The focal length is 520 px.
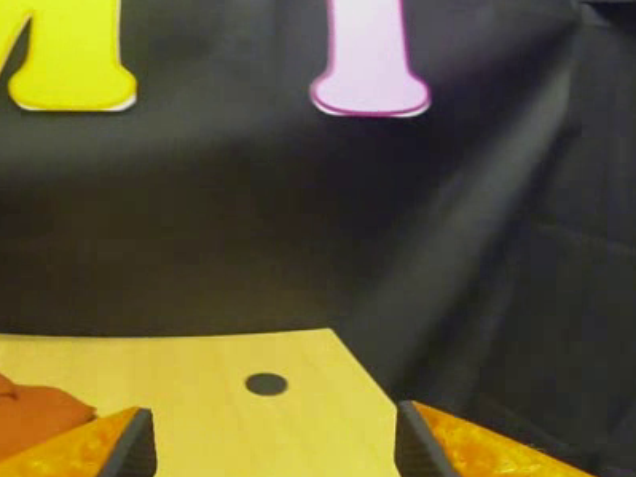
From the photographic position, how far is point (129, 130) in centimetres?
62.1

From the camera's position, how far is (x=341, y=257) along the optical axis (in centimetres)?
80.8

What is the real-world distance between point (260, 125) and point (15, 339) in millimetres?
518

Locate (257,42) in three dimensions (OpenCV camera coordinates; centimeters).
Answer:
(-8.0, -30.2, 64.6)

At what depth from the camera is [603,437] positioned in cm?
66.4

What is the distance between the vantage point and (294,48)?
66.3 centimetres

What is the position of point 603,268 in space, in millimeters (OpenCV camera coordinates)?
(454, 65, 725)

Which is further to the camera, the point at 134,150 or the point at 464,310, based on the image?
the point at 464,310

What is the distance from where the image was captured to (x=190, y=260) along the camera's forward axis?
2.387ft

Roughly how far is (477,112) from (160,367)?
657mm

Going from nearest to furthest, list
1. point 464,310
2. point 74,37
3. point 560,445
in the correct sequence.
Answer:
point 74,37 → point 560,445 → point 464,310

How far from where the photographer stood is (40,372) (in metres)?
0.598

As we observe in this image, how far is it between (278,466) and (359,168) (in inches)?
18.92

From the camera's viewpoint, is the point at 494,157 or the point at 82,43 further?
the point at 494,157

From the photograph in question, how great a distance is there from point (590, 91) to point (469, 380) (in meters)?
0.636

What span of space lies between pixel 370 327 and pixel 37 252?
1.811 feet

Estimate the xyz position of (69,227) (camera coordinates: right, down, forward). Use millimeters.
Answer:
(-340, -11, 643)

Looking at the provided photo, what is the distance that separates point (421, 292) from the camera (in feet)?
2.828

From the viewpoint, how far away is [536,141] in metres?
0.803

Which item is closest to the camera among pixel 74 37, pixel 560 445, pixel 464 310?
pixel 74 37

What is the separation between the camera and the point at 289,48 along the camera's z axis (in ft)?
2.169

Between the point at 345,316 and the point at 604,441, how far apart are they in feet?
1.651

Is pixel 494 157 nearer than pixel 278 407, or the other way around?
pixel 278 407
